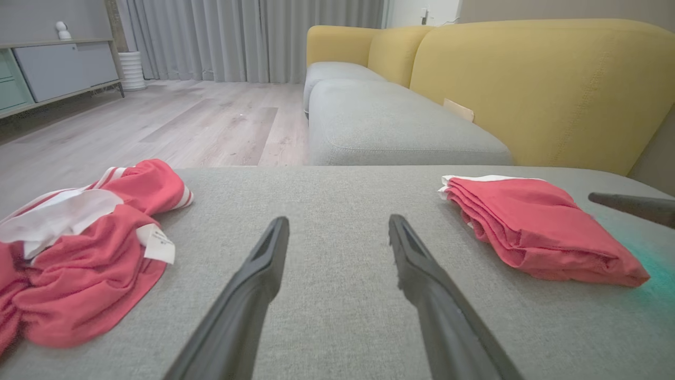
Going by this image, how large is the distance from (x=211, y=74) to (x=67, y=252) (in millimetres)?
3912

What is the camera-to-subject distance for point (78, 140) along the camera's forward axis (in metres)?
1.472

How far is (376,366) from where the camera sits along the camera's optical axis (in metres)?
0.181

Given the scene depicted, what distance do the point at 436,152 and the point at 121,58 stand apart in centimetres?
324.1

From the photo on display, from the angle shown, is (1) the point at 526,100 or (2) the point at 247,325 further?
(1) the point at 526,100

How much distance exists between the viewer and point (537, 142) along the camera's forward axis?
0.702 m

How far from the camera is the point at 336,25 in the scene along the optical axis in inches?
128.54

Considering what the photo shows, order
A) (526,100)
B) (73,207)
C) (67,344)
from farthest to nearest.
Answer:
(526,100), (73,207), (67,344)

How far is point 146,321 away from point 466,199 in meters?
0.331

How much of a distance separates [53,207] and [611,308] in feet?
1.660

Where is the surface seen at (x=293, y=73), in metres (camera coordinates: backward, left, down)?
(-3.517, 0.599, -1.761)

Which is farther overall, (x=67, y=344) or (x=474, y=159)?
(x=474, y=159)

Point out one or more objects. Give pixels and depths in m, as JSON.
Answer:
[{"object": "pale wooden floor", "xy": [184, 115], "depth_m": 1.992}]

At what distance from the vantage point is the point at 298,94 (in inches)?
114.02

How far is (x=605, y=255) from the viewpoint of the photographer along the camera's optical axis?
8.69 inches

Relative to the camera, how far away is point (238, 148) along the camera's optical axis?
1.487 metres

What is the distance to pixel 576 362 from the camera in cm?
18.8

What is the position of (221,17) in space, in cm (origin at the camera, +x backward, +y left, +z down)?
(-305.9, 141.3, -224.6)
